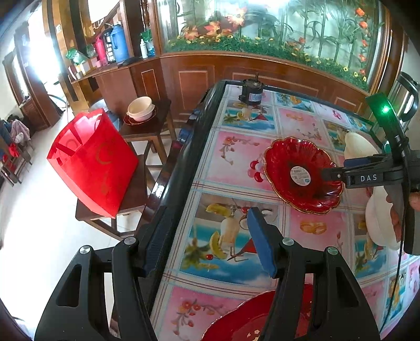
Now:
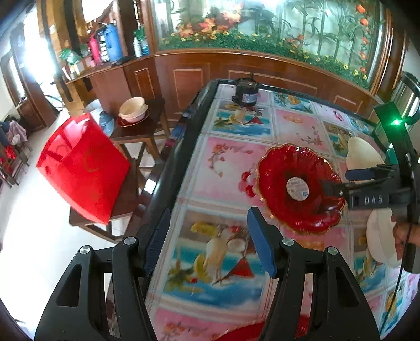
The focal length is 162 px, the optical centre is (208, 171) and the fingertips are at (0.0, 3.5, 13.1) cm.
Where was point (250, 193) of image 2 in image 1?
[258, 179]
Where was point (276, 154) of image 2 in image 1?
[280, 145]
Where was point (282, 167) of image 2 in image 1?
[285, 157]
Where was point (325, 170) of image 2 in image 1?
[324, 160]
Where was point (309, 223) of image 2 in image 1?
[311, 205]
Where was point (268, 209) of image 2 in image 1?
[275, 192]
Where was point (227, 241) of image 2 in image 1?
[239, 221]
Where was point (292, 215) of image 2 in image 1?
[296, 197]
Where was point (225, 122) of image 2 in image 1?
[233, 118]
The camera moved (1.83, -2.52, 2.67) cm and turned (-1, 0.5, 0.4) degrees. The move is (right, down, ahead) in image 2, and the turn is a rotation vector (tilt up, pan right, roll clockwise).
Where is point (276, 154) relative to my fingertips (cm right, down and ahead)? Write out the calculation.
Same point in image 1: (280, 145)
Lens distortion: too large to triangulate
Depth by eye ≈ 24.9 cm
Right of the camera ≈ 11.3 cm
Down from the camera ≈ -2.8 cm
From the fingertips = (right, down, depth) − fingertips = (11.3, -2.8, 24.9) − (0.0, 3.5, 13.1) = (11.3, -6.3, 11.8) cm
If I closed now, would that point be between the fingertips? no
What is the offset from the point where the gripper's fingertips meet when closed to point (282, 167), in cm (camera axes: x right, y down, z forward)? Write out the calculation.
Same point in image 1: (285, 157)
Lens distortion: too large to triangulate
Depth by eye ≈ 25.0 cm
Right of the camera ≈ 12.3 cm
Down from the camera ≈ -0.7 cm
From the fingertips = (right, down, depth) − fingertips = (12.3, -0.7, 25.0) − (0.0, 3.5, 13.1) = (12.3, -4.2, 11.9) cm
If I closed now, would that point be between the fingertips? no
